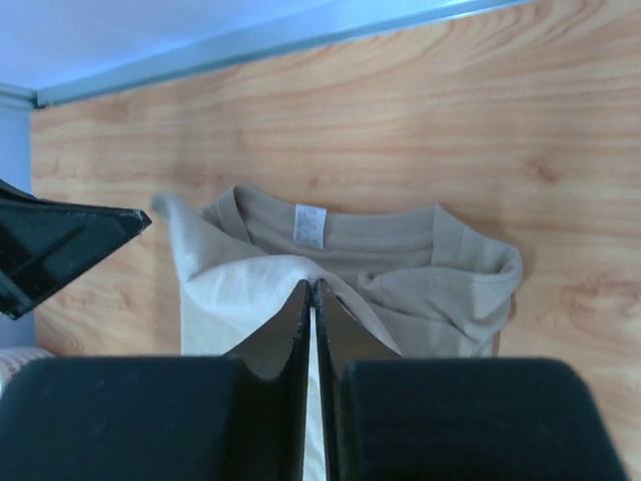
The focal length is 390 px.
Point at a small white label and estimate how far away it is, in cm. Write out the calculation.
Location: (310, 217)
Opposite edges: (308, 245), (311, 207)
Apparent size = √((311 − 308)² + (245 − 207)²) = 38 px
True size ≈ 2.8 cm
Depth = focal length × true size ÷ apparent size = 390 × 2.8 ÷ 38 = 28.7 cm
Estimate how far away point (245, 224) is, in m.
0.316
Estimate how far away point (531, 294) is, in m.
0.209
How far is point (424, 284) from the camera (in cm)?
23.1
